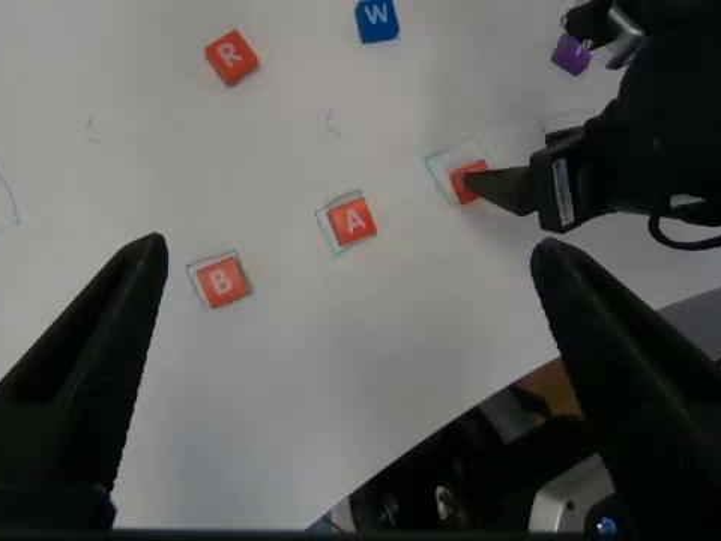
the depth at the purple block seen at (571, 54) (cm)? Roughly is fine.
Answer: 46
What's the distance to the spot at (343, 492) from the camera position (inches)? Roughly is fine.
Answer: 15
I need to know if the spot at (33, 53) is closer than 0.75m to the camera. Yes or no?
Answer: yes
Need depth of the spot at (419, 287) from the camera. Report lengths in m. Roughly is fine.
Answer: 0.41
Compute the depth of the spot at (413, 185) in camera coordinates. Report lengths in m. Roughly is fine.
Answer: 0.42
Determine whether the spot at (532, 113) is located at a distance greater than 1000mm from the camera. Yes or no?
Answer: no
